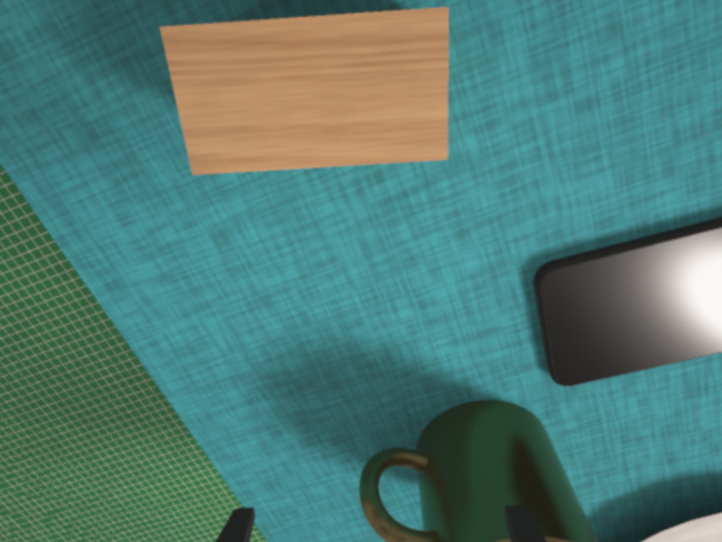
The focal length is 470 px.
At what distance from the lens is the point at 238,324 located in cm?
24.8

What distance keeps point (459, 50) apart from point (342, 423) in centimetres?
20.4

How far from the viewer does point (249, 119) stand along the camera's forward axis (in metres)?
0.144

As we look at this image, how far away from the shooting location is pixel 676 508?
29.9 centimetres

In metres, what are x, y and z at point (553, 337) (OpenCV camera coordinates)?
(0.098, 0.034, 0.237)

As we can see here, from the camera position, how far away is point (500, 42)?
7.45 inches

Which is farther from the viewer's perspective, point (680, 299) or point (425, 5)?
point (680, 299)

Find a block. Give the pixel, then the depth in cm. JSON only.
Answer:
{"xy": [311, 90], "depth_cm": 14.0}

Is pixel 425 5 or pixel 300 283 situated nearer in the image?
pixel 425 5

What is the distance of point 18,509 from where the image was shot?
53.17 inches

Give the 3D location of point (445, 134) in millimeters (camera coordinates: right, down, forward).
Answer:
(26, -42, 145)

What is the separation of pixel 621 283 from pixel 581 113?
0.084 m

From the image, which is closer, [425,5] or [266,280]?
[425,5]

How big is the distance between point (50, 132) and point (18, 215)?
95.7 cm

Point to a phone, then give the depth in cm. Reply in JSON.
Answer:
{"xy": [666, 296], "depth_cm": 22.6}

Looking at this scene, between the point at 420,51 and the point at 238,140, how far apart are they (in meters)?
0.061

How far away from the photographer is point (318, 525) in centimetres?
31.2

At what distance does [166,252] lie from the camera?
0.231m

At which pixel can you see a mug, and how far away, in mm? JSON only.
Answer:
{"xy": [474, 492], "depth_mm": 215}

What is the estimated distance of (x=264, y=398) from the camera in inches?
10.56
